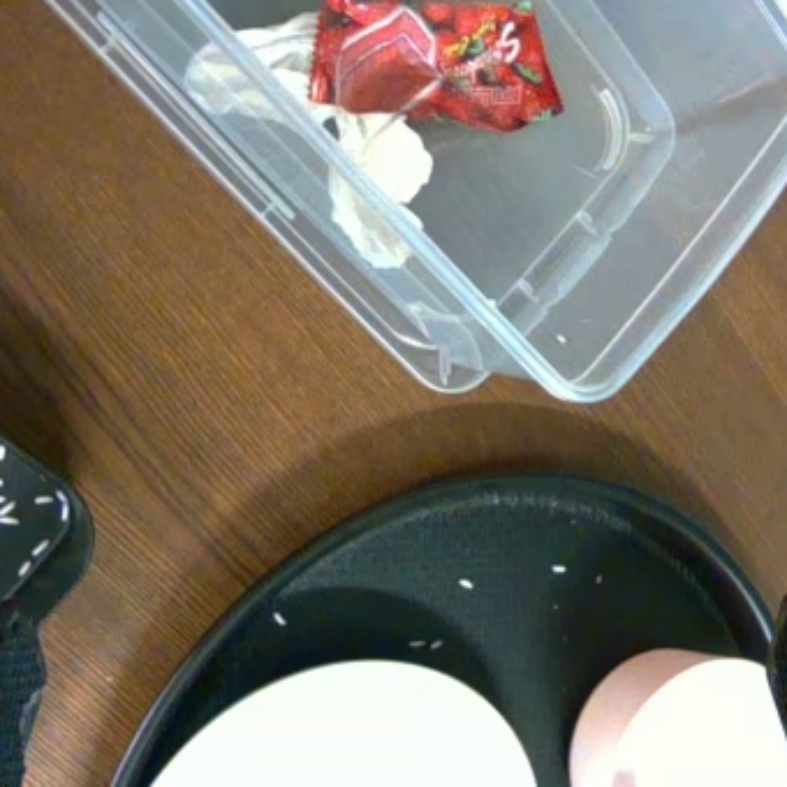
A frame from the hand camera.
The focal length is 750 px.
| TCP to the red snack wrapper along tool axis | 0.270 m. |
| end effector tip to the round black tray near <602, 579> distance | 0.301 m. |
| L/R offset to the red snack wrapper | 0.013 m to the right. |
